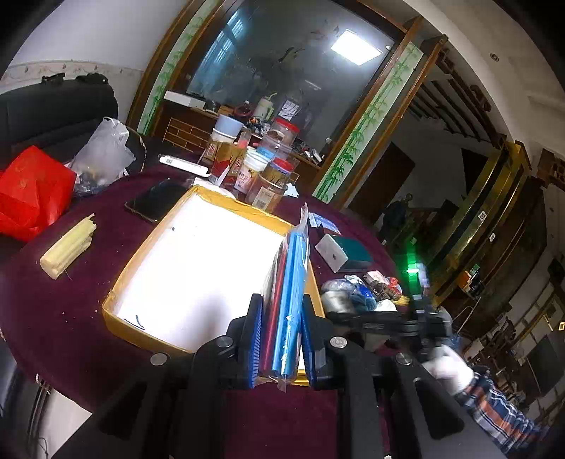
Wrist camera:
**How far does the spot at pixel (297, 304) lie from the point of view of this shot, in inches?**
about 4.3 inches

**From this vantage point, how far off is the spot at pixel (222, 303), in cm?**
about 25.8 centimetres

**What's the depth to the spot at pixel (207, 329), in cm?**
about 21.6 centimetres

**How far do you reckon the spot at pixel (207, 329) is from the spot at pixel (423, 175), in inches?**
about 212.6 inches

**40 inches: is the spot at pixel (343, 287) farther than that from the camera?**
nope

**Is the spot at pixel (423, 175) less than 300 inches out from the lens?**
yep

